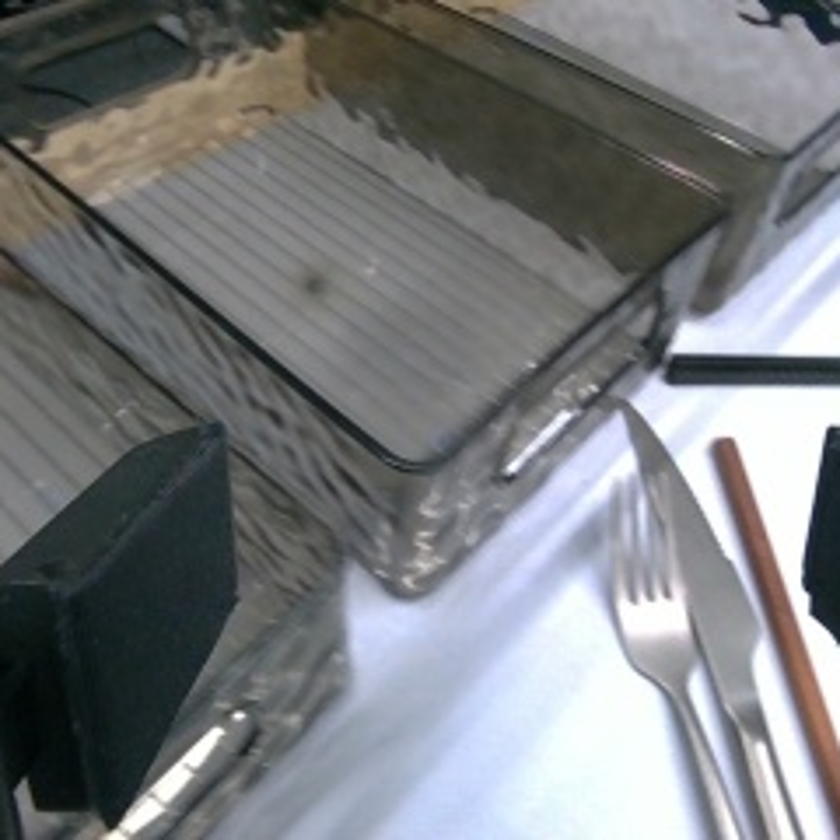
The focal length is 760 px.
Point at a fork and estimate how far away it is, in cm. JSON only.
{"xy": [652, 621], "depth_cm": 23.8}
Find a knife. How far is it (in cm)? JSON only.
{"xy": [726, 621], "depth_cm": 24.0}
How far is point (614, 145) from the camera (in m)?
0.268
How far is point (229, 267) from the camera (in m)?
0.323
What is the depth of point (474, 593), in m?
0.243
